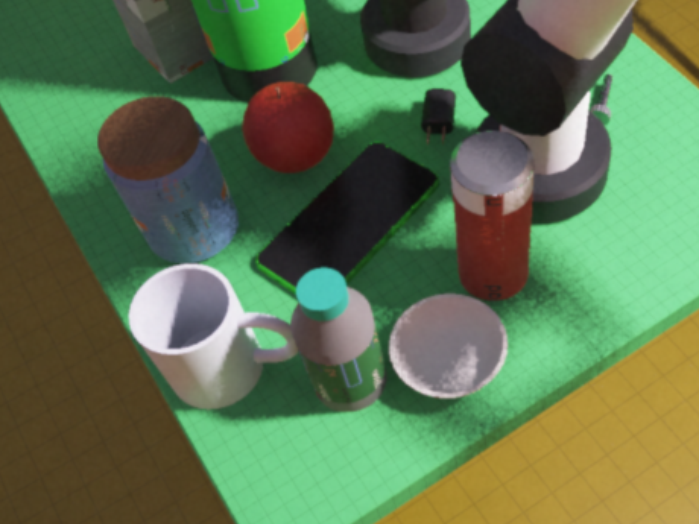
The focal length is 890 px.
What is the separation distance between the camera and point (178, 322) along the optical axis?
650mm

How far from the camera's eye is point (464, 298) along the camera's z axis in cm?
63.0

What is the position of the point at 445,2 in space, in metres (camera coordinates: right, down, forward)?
(0.084, -0.225, 0.780)

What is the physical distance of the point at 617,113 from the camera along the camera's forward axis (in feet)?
2.432

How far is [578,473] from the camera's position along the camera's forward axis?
1459 mm

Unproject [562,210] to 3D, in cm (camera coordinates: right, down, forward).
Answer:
(16.4, -4.0, 67.1)

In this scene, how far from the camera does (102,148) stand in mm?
635

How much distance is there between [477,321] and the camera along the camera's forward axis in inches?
24.87

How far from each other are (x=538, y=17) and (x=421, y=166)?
19.9cm

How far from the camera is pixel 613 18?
1.752ft

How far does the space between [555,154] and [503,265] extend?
0.103 metres

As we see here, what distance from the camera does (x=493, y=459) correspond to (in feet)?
4.910

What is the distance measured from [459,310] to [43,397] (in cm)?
126.3

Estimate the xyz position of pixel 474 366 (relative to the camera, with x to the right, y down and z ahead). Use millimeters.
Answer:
(89, 74, 622)

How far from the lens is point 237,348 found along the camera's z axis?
602 millimetres
